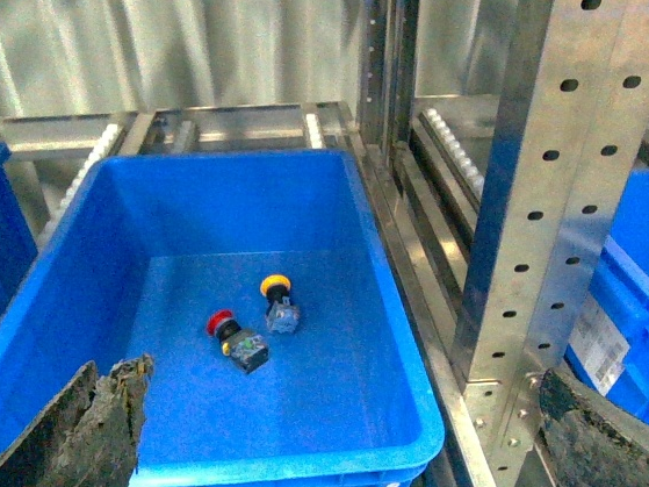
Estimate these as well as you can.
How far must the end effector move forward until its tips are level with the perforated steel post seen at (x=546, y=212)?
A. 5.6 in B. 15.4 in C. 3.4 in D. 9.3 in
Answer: D
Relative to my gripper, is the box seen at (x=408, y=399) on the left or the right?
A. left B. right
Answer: B
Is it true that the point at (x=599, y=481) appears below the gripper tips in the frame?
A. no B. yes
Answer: B
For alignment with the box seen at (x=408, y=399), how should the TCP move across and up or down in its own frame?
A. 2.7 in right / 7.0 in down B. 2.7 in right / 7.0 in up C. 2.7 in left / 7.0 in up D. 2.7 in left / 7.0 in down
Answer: A
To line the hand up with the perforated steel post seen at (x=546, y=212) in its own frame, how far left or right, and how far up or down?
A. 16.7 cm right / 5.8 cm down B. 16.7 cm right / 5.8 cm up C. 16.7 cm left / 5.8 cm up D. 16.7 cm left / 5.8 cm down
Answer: A
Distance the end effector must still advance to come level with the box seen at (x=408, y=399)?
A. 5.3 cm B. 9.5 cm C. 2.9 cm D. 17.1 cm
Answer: D
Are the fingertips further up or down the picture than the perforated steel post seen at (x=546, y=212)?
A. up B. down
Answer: B
